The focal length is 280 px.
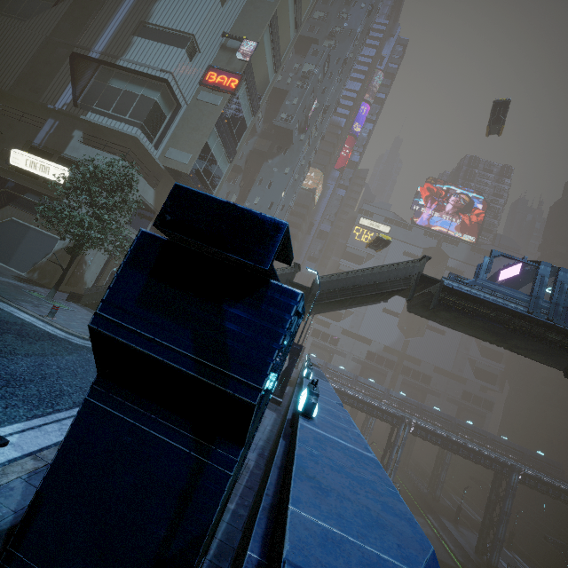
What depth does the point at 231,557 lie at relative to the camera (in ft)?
12.9

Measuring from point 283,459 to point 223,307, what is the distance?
7.56 ft

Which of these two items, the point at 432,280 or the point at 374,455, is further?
the point at 432,280

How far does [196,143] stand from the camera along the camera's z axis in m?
23.6

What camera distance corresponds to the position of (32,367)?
6.91 m

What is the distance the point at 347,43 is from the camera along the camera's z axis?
46.2m

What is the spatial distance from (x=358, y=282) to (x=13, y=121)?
28654mm

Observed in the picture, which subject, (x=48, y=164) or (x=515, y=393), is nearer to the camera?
(x=48, y=164)

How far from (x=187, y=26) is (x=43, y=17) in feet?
42.5

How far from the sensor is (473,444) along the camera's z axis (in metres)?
37.8

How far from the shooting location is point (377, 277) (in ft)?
54.1

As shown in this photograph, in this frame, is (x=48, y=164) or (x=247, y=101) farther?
(x=247, y=101)

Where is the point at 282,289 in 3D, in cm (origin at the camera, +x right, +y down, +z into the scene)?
(-1, 5, 255)

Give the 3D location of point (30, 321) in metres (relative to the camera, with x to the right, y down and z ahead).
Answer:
(-9.19, 1.37, 10.30)

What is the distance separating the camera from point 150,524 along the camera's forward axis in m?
2.66

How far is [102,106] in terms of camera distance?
2219cm

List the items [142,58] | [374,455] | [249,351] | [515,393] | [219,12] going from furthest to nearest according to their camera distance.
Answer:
[515,393], [219,12], [142,58], [374,455], [249,351]

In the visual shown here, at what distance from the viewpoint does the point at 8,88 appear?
22.6m

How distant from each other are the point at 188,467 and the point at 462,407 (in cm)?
8950

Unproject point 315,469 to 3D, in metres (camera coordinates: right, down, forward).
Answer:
(0.30, 1.78, 2.72)

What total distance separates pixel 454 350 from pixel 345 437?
85765 millimetres

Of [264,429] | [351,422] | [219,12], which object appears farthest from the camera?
[219,12]

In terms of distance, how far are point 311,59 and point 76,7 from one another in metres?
30.1
